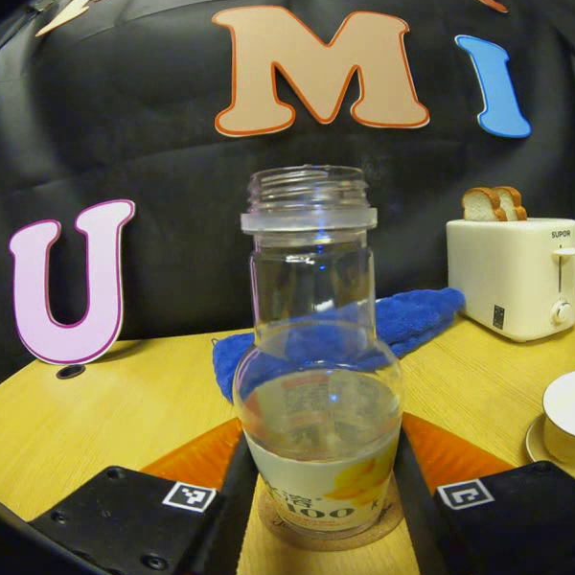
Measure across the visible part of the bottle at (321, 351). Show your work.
Real size ≈ 4.5 cm
Opposite edges: (248, 351), (390, 351)
Size in pixels = 390 - 248 = 142 px
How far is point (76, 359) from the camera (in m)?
0.352
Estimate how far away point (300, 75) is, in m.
0.388
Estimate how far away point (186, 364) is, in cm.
37.1
